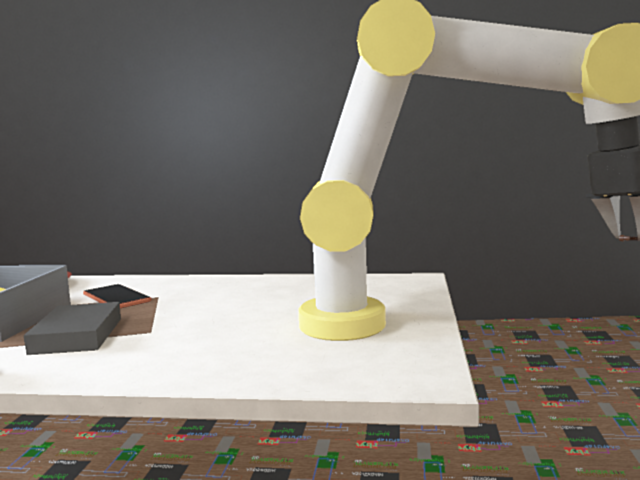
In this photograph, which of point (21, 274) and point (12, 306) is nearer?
point (12, 306)

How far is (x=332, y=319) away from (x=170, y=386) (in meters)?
0.247

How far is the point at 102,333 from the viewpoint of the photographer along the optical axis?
35.67 inches

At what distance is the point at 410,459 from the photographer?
209.7 cm

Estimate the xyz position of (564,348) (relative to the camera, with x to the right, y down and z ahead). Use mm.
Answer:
(1227, 544, 3053)

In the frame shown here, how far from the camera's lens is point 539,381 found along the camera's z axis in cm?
268.0

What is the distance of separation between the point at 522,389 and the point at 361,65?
2129mm

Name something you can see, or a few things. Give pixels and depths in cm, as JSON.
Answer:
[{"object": "phone", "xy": [117, 295], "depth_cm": 114.9}]

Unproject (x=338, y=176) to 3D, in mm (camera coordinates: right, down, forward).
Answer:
(26, -90, 863)

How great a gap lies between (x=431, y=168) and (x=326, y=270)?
2.614 meters

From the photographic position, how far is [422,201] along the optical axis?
3.429 metres

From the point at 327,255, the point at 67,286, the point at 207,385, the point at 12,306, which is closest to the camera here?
the point at 207,385

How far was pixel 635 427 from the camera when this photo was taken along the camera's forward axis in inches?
88.61

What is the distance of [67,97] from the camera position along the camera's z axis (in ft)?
11.117

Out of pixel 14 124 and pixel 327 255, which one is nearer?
pixel 327 255

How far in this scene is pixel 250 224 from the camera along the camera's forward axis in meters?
3.485

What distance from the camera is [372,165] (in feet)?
2.833

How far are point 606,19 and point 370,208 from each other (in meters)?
2.998
